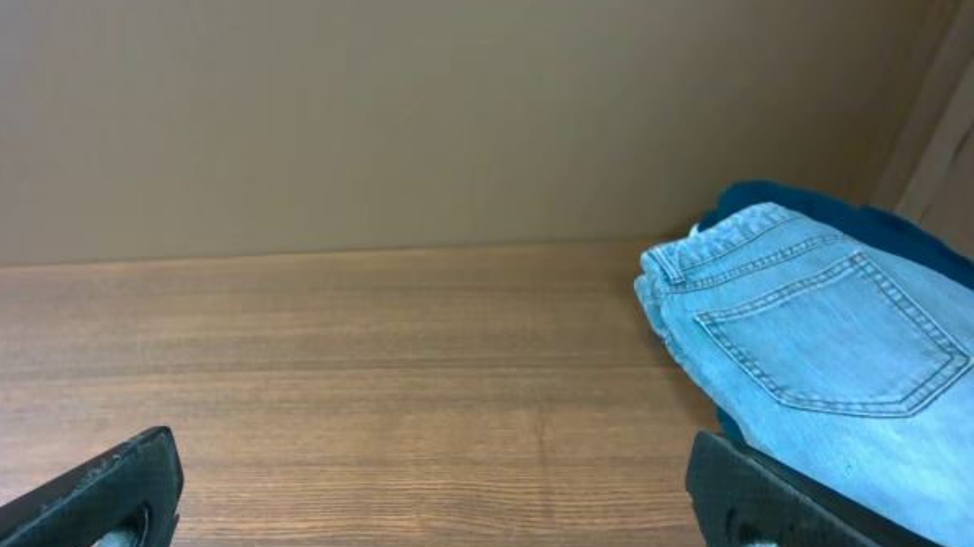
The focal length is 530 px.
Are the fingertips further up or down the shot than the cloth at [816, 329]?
Down.
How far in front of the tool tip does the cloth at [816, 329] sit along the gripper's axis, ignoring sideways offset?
Approx. 0.256 metres.
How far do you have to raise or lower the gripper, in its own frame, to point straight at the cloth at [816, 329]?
Down 0.131 metres.
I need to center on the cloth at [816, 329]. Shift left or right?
Right.
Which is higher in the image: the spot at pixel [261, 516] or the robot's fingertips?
The robot's fingertips.
